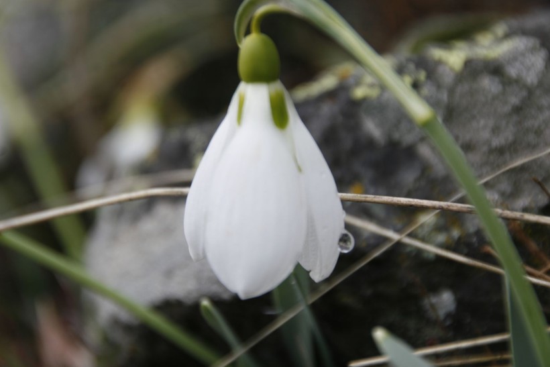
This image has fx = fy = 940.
- measured depth of the snowdrop flower at column 262, row 186 (metres): 0.111
- the white petal at column 256, row 205 physical width (metres): 0.011
- longest side of the snowdrop flower at column 262, row 186 (metres): 0.031
- the snowdrop flower at column 262, row 186 breadth (metres): 0.017
- the white petal at column 256, row 205 maximum length (metres): 0.025
